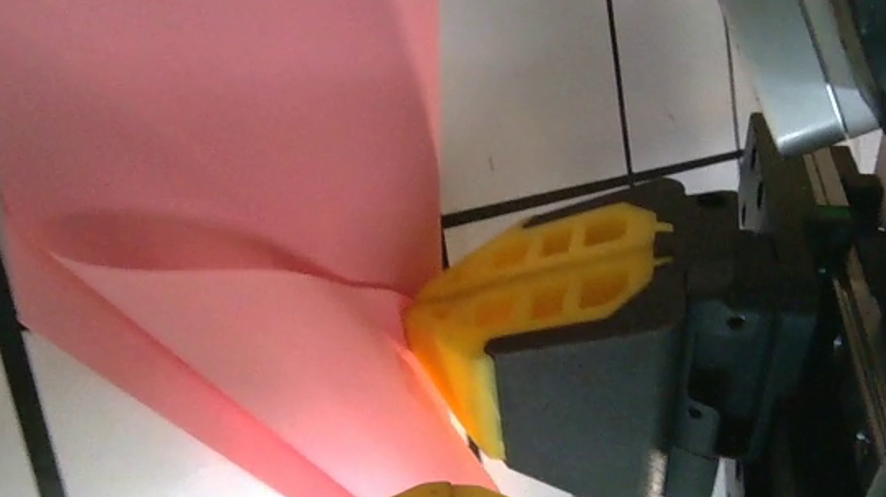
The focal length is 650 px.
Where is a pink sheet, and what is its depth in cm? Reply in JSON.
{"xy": [210, 58], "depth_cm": 13.0}
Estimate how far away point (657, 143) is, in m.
0.25
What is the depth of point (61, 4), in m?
0.11
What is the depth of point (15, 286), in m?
0.11
